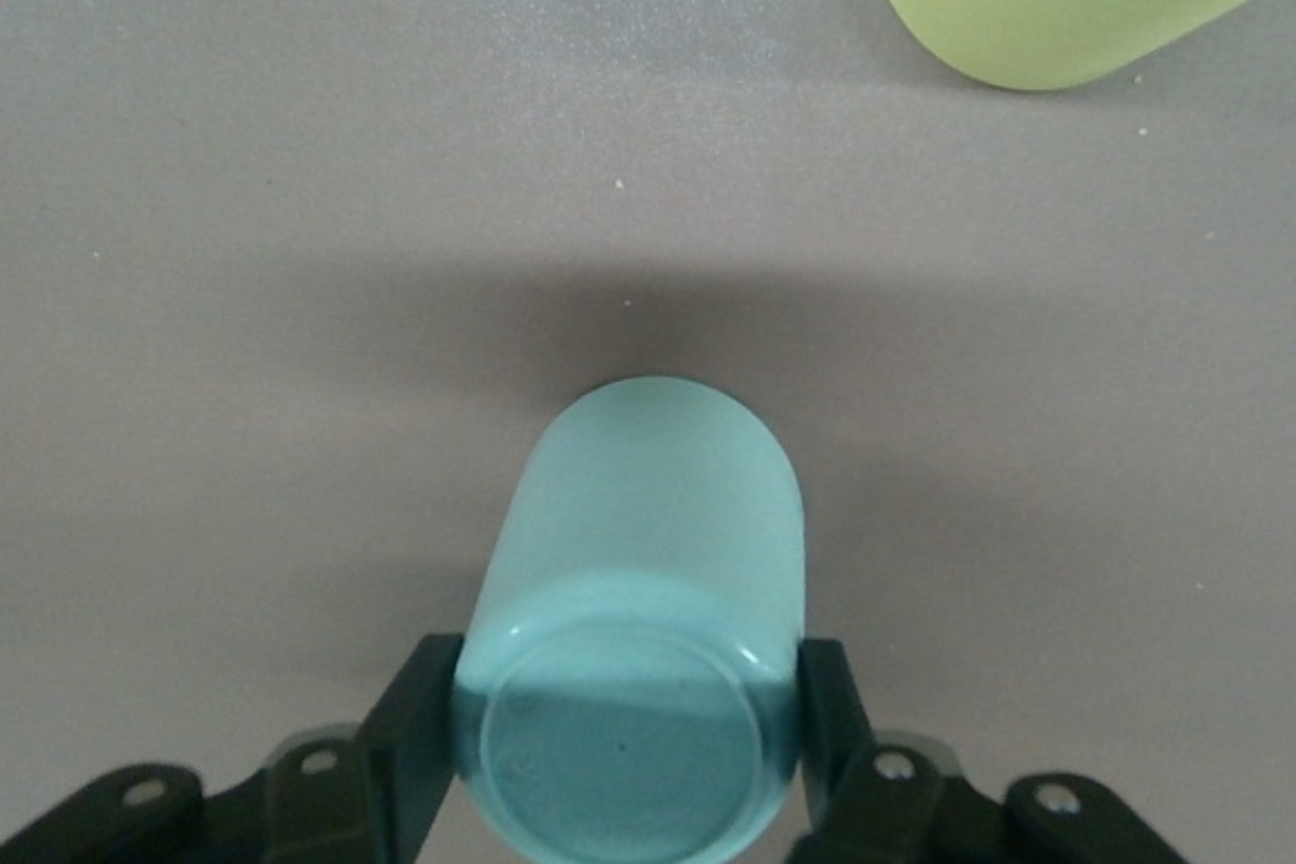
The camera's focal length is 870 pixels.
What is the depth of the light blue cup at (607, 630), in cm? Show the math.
True size ≈ 5.1 cm
Opposite edges: (471, 624), (799, 640)
Apparent size = √((799 − 471)² + (640 − 624)²) = 328 px
Distance from the camera = focal length × true size / apparent size = 870 × 5.1 / 328 = 13.5 cm
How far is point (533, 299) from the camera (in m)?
0.200
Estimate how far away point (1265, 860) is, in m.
0.230
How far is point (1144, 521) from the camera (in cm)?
21.0
